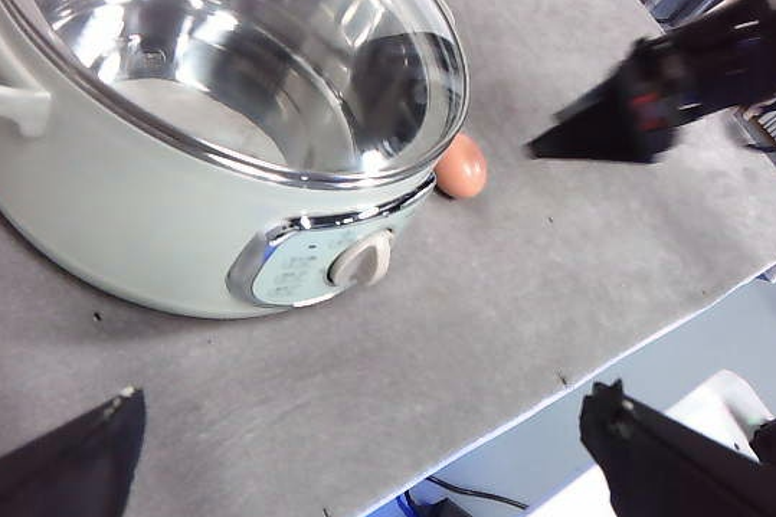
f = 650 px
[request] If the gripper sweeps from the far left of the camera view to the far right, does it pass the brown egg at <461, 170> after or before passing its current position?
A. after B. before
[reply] A
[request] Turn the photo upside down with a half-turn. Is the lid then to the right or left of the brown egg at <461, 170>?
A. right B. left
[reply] A
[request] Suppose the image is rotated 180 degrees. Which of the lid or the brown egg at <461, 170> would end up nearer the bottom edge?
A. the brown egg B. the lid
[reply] B
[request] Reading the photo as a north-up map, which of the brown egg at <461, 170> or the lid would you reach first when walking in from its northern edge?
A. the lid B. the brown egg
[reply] A
